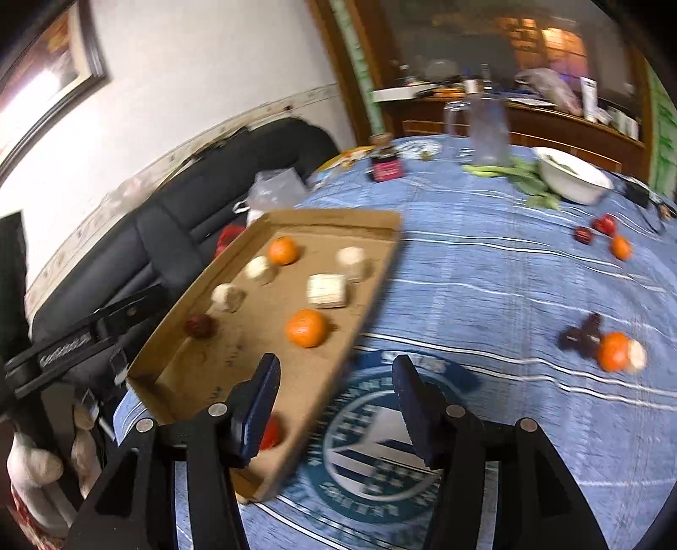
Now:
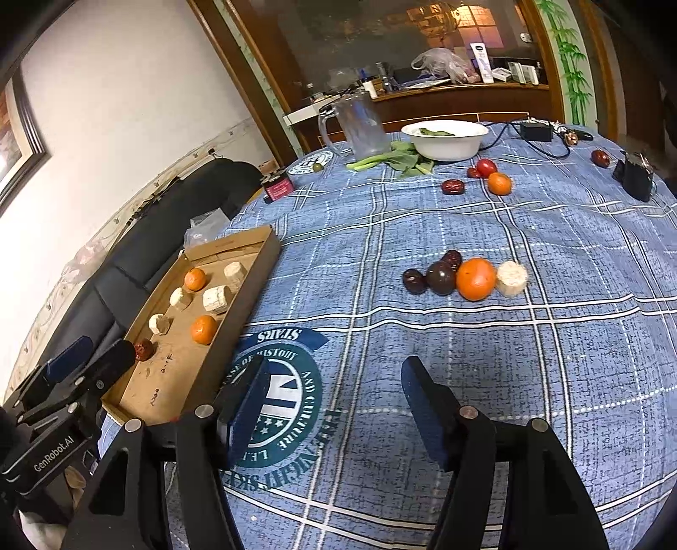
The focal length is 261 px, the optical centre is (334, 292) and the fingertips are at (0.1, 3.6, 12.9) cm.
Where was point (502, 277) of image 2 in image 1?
[631, 356]
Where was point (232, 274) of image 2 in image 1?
[352, 262]
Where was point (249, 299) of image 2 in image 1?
[374, 303]
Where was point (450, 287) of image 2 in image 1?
[594, 353]
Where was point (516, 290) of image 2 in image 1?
[636, 370]
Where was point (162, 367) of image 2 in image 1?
[227, 357]
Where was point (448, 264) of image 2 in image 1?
[596, 328]
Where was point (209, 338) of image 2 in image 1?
[316, 342]
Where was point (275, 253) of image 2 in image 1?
[397, 247]
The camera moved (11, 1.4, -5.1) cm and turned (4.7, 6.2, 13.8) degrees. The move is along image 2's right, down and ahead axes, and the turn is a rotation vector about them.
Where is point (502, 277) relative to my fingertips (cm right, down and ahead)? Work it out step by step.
Match in image 1: (631, 356)
Lens distortion: too large to triangulate
Depth by eye ~ 17.2 cm
Right of the camera ~ 13.1 cm
Down from the camera ~ -1.1 cm
From the fingertips = (right, down, depth) - fingertips = (13.1, -1.1, 17.2) - (0.1, 3.6, 12.9) = (13.0, -4.7, 4.3) cm
Would closing now pinch that exact spot? no
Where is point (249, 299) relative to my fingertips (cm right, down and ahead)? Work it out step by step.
Match in image 1: (374, 303)
Lens distortion: small
With the camera's turn undone = (374, 303) rotated by (-4.7, -6.2, -13.8) degrees = (350, 318)
Disparity in x = 350 - 249 = 101 px
Pixels from centre = 350 - 334 = 16 px
Depth = (focal length * move right - pixels from centre * move ahead) / disparity = (261 * 11 - 16 * (-5.1)) / 101 = (2871 - (-81.6)) / 101 = 2952.6 / 101 = 29.2 cm
Right of the camera ~ -9.9 cm
Down from the camera ~ 0.9 cm
From the fingertips = (right, down, depth) - fingertips = (-9.9, 0.9, 29.2) - (0.1, 3.6, 12.9) = (-10.0, -2.7, 16.3) cm
Would closing now pinch that exact spot? no
